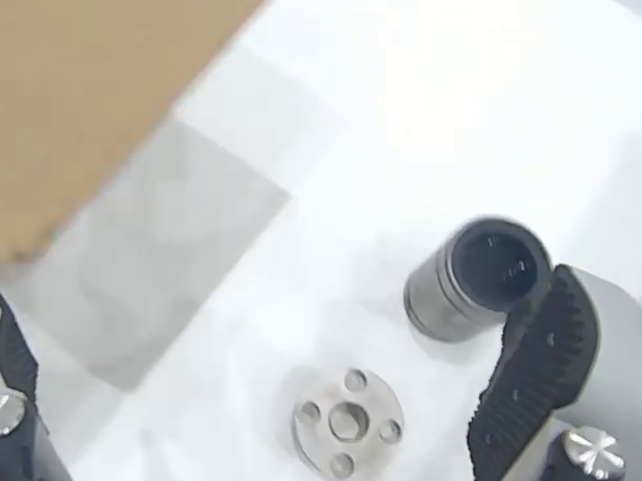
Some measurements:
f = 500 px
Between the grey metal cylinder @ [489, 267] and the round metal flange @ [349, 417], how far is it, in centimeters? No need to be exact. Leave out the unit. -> 11
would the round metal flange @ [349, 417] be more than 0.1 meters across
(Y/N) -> N
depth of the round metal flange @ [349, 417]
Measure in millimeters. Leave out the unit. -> 276
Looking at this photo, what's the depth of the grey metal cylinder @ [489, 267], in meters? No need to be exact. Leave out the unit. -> 0.24
